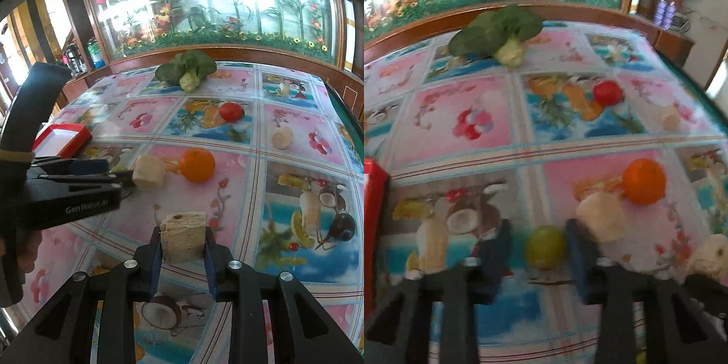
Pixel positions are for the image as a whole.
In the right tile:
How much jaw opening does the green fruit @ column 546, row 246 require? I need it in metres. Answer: It measures about 0.023 metres.
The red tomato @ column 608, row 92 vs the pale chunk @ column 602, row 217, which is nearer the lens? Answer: I'd say the pale chunk.
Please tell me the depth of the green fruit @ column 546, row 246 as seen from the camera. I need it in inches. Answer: The green fruit @ column 546, row 246 sits about 4.0 inches away.
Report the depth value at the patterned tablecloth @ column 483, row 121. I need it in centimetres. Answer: That's 17.9 centimetres.
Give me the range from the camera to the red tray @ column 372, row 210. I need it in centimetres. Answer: About 10.3 centimetres from the camera.
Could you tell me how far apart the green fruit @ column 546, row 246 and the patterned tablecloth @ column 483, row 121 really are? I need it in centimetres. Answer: About 13.3 centimetres.
